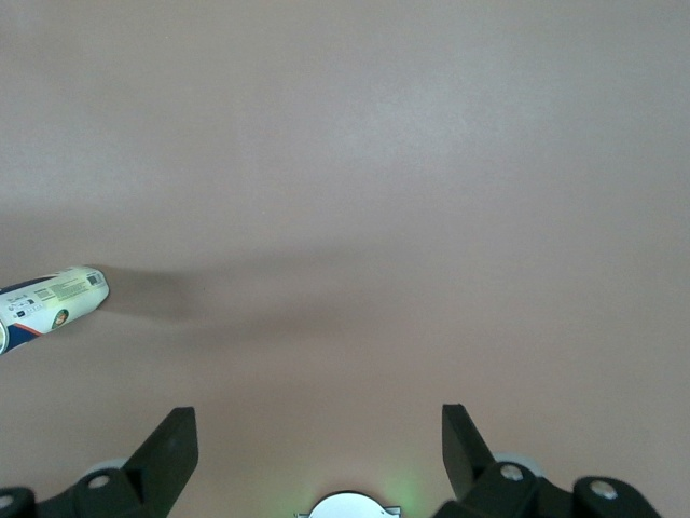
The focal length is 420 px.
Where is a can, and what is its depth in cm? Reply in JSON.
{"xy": [54, 300], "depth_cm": 53.8}
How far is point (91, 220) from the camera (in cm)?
63.9
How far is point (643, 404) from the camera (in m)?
0.68
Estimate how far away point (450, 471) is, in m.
0.14
